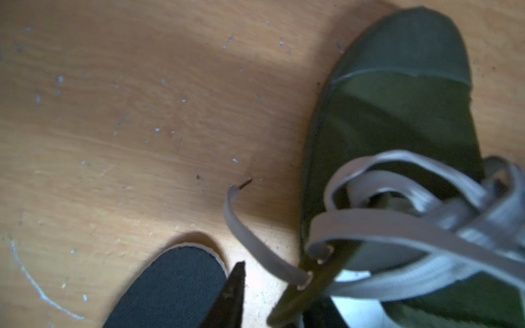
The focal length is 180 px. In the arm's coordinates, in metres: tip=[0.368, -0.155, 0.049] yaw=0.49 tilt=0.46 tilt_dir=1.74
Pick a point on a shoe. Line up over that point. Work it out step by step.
Shoe: pixel (170, 296)
Spot straight below the gripper: (258, 237)
Error right in the picture ≈ -0.061 m
Error up in the picture ≈ -0.034 m
Picture right, in the arm's axes = (cos(yaw), sin(yaw)) = (cos(0.49), sin(0.49)) = (0.882, 0.471)
Picture up, in the arm's axes = (-sin(yaw), cos(yaw)) = (-0.471, 0.882)
Move = error right · picture right + error up · picture up = -0.061 · (0.882, 0.471) + (-0.034) · (-0.471, 0.882) = (-0.038, -0.059) m
New position = tip + move = (0.368, -0.155) + (-0.038, -0.059) = (0.330, -0.214) m
Length of the move = √((-0.038)² + (-0.059)²) = 0.070 m
Lined up before moving (within 0.02 m)? 0.070 ≥ 0.02, so no
